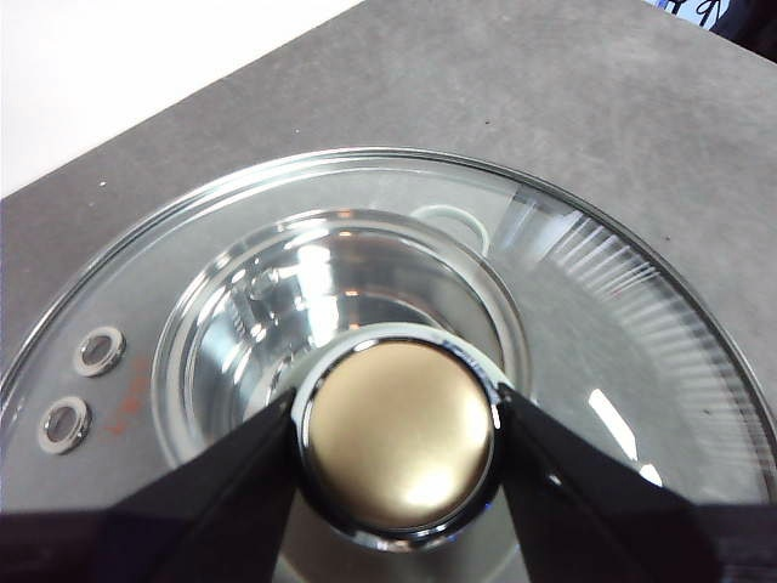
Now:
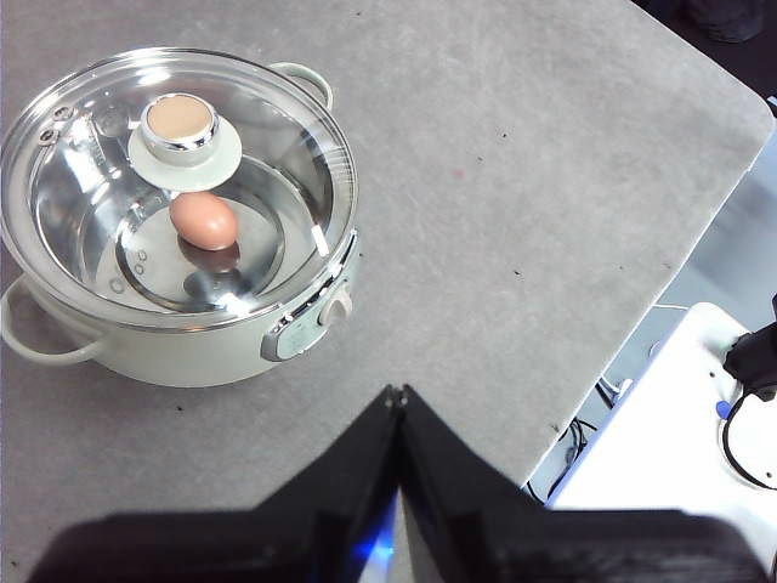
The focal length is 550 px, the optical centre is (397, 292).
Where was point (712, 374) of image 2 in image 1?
out of view
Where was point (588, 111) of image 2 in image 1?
[761, 200]
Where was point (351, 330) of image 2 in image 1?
hidden
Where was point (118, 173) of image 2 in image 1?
[262, 332]
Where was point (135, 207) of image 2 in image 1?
[281, 367]
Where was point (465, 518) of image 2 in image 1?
on the gripper
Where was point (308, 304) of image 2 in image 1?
hidden
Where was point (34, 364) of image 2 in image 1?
hidden
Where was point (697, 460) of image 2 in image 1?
out of view
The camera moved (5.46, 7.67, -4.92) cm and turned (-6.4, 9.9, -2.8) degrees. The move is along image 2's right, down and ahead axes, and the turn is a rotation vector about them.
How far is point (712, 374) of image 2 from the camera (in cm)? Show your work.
Same point in image 1: out of view, so can't triangulate
Depth by eye ≈ 62.1 cm
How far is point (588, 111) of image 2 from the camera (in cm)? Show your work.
Same point in image 1: (761, 200)
Lens distortion: small
Without the rotation = (761, 200) rotated by (6.4, -9.9, 2.8) degrees = (648, 162)
Parallax in x = 648 - 588 = 60 px
Pixels from centre = 648 - 397 = 251 px
Depth = (focal length × move right - pixels from centre × move ahead) / parallax = (550 × 5.46 - 251 × (-4.92)) / 60 = (3003 - (-1234.92)) / 60 = 4237.92 / 60 = 70.6 cm
